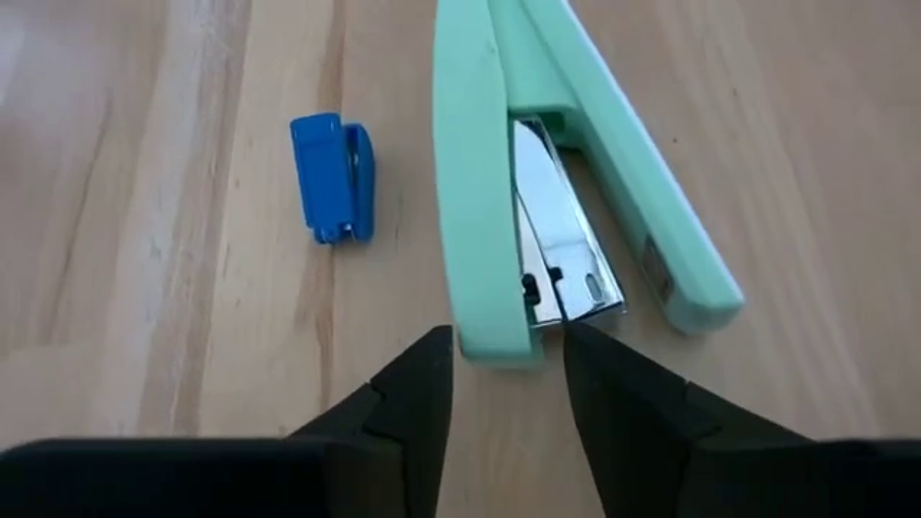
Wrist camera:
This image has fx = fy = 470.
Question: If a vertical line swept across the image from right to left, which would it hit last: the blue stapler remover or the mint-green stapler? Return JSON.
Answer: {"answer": "the blue stapler remover"}

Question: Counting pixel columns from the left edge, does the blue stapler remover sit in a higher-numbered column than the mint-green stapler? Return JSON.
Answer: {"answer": "no"}

